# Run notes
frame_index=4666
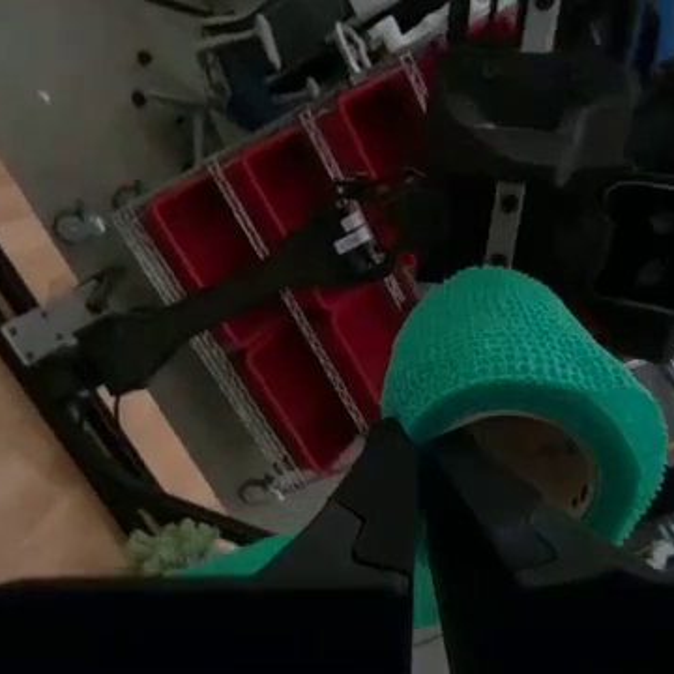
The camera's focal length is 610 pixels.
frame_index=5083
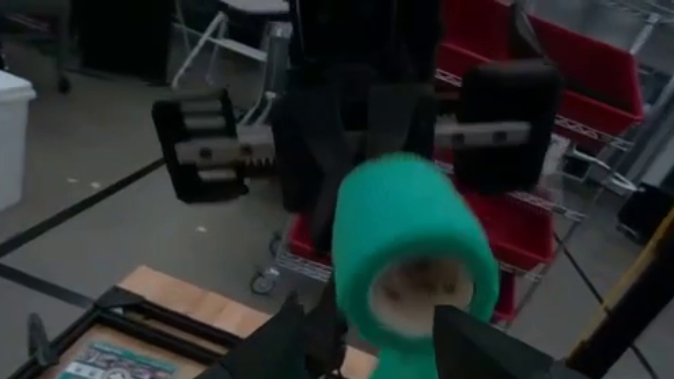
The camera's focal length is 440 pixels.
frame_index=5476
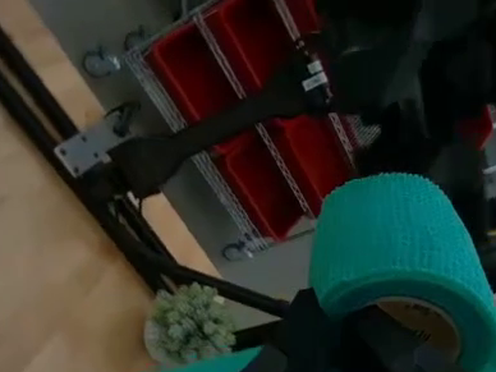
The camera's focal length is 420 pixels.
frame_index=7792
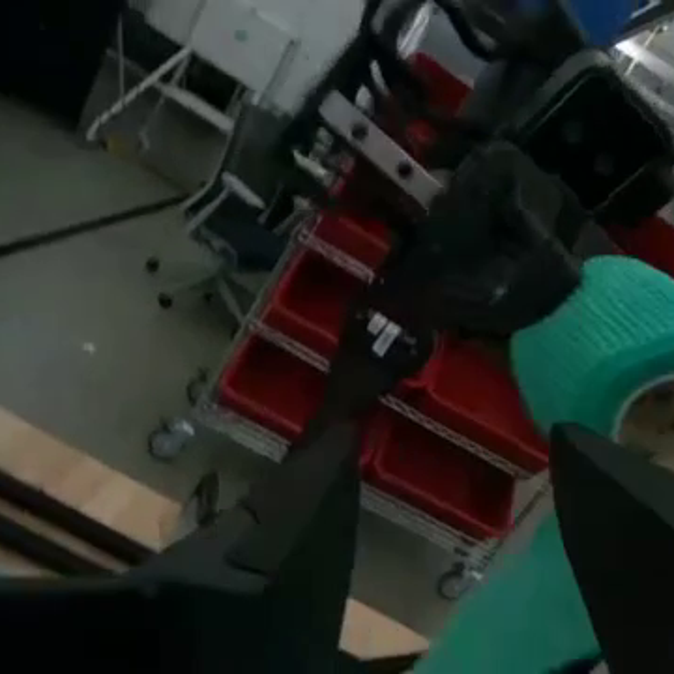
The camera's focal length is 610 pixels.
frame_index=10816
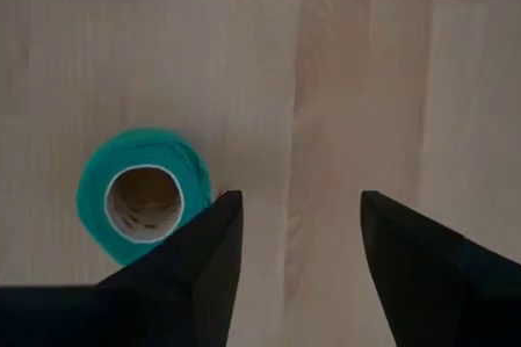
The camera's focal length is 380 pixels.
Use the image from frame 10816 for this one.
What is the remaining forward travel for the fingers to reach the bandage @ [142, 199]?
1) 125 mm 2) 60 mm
2) 60 mm
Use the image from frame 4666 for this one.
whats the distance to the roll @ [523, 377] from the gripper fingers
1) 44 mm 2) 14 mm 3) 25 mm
3) 25 mm
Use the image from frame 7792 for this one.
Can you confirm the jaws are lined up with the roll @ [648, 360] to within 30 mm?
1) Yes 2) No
2) No
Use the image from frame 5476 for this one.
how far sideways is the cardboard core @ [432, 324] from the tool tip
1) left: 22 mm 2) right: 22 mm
2) right: 22 mm
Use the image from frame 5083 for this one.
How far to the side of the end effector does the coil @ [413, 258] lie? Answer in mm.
Right: 13 mm.
